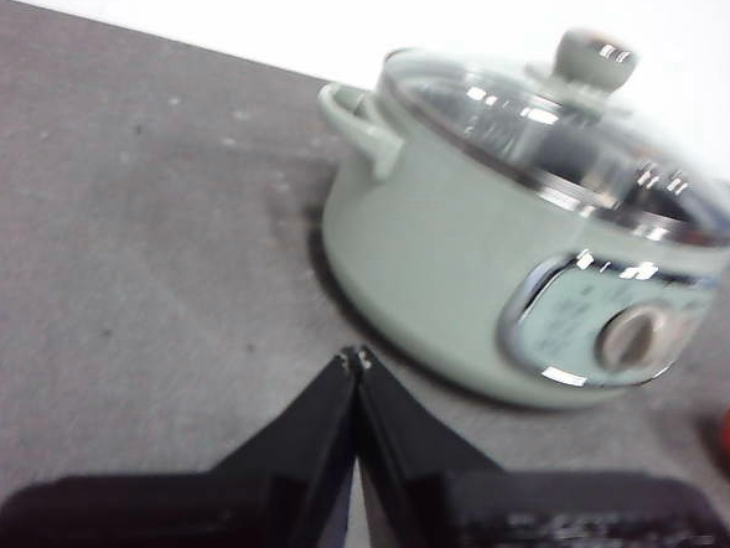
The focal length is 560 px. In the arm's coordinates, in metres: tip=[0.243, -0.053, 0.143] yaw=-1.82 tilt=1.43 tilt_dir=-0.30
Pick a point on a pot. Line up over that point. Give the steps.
Pot: pixel (521, 232)
Where the gripper would land: below the picture
Gap right in the picture: about 0.085 m
Gap up in the picture: about 0.135 m
Picture right, in the arm's axes = (cos(yaw), sin(yaw)) = (cos(-1.82), sin(-1.82)) = (-0.247, -0.969)
Picture up, in the arm's axes = (-sin(yaw), cos(yaw)) = (0.969, -0.247)
Move = gap right * picture right + gap up * picture up = 0.085 * (-0.247, -0.969) + 0.135 * (0.969, -0.247) = (0.110, -0.116) m
New position = tip + move = (0.243, -0.053) + (0.110, -0.116) = (0.353, -0.169) m
Distance to move = sqrt(0.110^2 + (-0.116)^2) = 0.160 m
Lined up before the move (within 0.02 m)? 0.160 >= 0.02, so no
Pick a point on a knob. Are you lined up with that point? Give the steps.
Knob: pixel (595, 61)
Where the gripper would land: below the picture
Gap right in the picture: about 0.122 m
Gap up in the picture: about 0.232 m
Picture right, in the arm's axes = (cos(yaw), sin(yaw)) = (cos(-1.82), sin(-1.82)) = (-0.247, -0.969)
Picture up, in the arm's axes = (-sin(yaw), cos(yaw)) = (0.969, -0.247)
Move = gap right * picture right + gap up * picture up = 0.122 * (-0.247, -0.969) + 0.232 * (0.969, -0.247) = (0.195, -0.176) m
New position = tip + move = (0.243, -0.053) + (0.195, -0.176) = (0.438, -0.229) m
Distance to move = sqrt(0.195^2 + (-0.176)^2) = 0.263 m
Lined up (within 0.02 m)? 0.263 >= 0.02, so no
